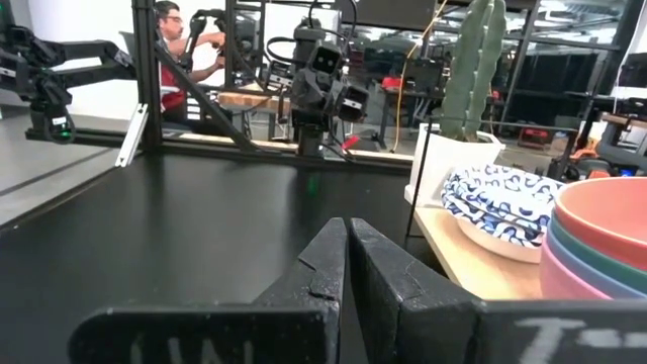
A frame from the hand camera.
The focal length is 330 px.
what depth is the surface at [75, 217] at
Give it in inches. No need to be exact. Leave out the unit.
17
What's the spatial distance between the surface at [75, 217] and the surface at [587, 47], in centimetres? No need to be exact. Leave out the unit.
555
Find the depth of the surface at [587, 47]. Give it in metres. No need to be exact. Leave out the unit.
4.16
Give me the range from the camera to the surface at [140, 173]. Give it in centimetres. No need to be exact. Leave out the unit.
62
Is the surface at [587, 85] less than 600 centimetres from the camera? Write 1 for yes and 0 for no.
1
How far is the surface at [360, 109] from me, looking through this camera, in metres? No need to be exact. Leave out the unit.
0.60
